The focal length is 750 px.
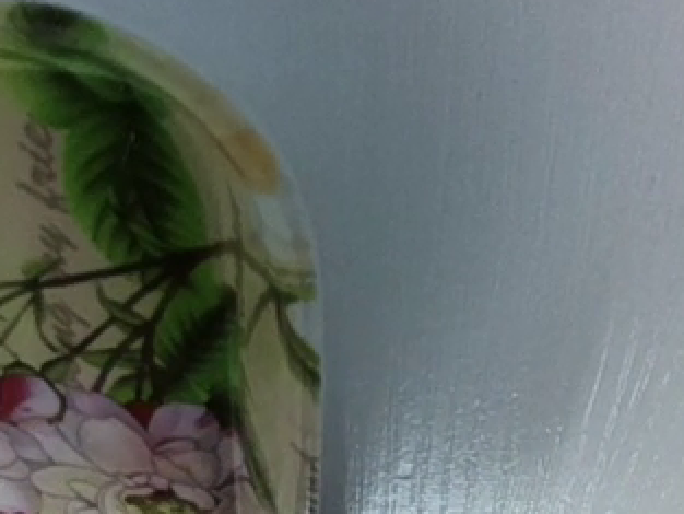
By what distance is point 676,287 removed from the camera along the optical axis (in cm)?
7.6

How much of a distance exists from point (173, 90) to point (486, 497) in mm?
64

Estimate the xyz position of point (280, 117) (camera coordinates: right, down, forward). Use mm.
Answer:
(-6, -13, 67)

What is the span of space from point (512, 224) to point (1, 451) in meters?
0.067

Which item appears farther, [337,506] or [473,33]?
[337,506]

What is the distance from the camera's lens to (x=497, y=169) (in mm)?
69

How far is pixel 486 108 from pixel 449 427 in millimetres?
39

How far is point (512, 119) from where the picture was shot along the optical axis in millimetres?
67

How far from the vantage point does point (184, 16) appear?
62mm

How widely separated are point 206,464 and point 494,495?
1.44 inches

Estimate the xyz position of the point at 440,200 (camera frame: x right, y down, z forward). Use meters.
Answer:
(0.009, -0.005, 0.071)

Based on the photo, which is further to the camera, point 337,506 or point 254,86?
point 337,506

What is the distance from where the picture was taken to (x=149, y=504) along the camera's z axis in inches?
3.55

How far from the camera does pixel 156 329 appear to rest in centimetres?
7.6

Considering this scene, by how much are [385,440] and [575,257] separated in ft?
0.103

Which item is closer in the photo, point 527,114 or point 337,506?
point 527,114

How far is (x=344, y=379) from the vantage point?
82 millimetres

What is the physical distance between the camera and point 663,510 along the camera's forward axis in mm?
94

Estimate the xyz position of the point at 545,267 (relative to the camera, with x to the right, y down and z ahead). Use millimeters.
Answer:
(20, 1, 74)

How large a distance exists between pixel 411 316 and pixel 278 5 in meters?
0.034

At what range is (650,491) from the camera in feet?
0.303
